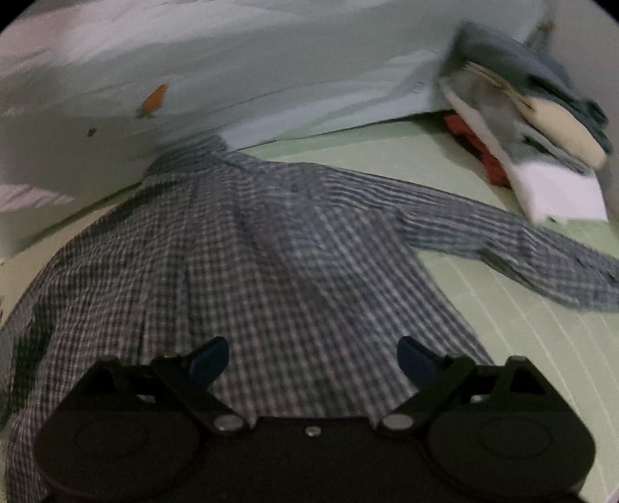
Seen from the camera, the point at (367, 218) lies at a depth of 0.283 m.
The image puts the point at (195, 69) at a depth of 0.282 m.
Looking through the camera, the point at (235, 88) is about 0.336 m away.
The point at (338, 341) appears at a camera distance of 0.213 m.
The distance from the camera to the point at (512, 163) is 0.288 m.
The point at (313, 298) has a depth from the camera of 0.236 m.
